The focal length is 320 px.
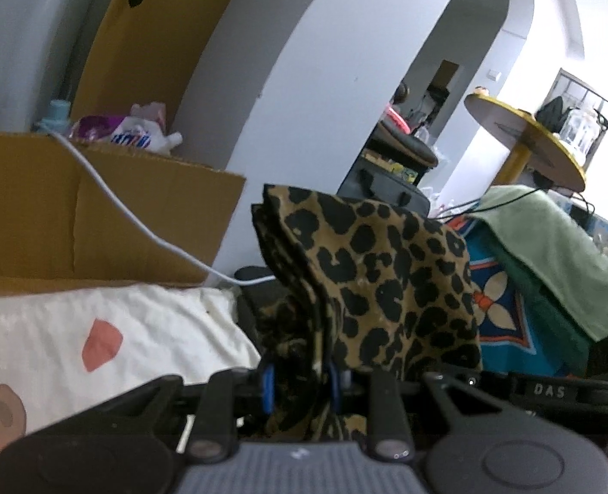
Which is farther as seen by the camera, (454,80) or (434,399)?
(454,80)

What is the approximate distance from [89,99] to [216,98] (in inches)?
12.50

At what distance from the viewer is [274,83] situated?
1.364 feet

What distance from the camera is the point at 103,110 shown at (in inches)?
21.75

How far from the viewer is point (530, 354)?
39.5cm

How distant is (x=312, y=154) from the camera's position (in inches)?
21.28

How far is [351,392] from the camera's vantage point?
94mm

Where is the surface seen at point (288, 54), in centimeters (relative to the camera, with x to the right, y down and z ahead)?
(-2.1, -27.9, 39.5)

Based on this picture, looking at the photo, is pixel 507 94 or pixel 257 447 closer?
pixel 257 447

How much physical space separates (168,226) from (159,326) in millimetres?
148

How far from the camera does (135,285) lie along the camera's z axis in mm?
425

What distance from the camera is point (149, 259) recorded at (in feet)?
1.509

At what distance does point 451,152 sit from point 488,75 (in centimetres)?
77.0

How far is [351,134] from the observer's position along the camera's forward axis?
560 millimetres

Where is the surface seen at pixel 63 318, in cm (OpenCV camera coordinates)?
(-32.1, 8.7, 32.3)

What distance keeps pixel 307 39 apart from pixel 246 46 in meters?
0.118

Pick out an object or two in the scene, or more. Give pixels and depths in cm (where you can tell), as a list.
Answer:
- leopard-print cloth (371,274)
- cream printed bed sheet (87,343): 31.9 cm
- white cable (134,219)
